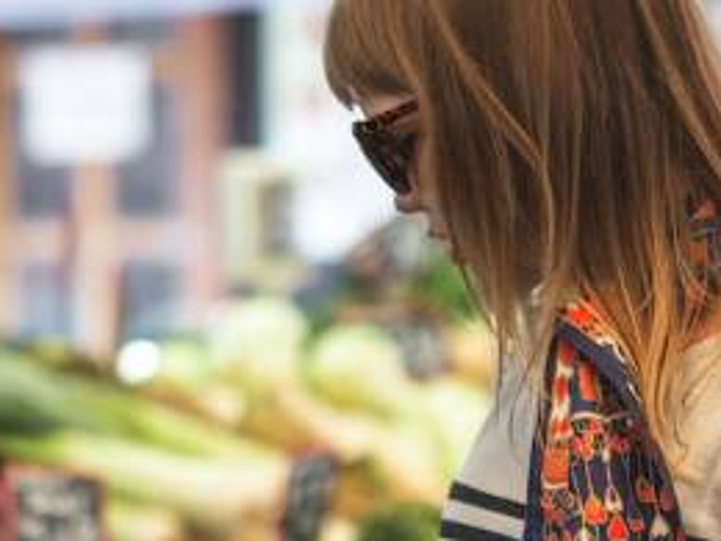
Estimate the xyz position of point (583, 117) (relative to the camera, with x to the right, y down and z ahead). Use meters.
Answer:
(0.15, -0.10, 1.84)

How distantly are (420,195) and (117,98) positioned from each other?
1064cm

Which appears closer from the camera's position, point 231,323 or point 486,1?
point 486,1

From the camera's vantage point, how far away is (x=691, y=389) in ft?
6.12

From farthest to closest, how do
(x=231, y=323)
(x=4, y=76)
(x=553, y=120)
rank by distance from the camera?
(x=4, y=76) → (x=231, y=323) → (x=553, y=120)

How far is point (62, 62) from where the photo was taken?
12556 mm

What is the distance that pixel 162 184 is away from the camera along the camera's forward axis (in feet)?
42.9

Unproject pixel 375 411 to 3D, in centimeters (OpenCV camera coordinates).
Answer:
(4, 33, 632)

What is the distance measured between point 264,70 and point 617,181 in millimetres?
10939

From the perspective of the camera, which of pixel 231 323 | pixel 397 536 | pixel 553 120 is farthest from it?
pixel 231 323

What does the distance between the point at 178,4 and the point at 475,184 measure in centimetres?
945

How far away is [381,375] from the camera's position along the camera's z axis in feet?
21.0

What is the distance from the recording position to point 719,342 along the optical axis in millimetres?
1873

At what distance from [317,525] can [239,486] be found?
1.16ft

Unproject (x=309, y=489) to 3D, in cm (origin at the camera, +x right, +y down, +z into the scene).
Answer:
(-10, 43, 529)

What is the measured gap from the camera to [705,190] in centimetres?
190

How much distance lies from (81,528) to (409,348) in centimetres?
217

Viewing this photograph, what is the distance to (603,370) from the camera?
1819 millimetres

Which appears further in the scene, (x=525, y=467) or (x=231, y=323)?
(x=231, y=323)

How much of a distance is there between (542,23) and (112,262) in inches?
448

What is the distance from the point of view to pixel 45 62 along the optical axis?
1271cm

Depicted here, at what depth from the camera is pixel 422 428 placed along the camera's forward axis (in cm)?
624
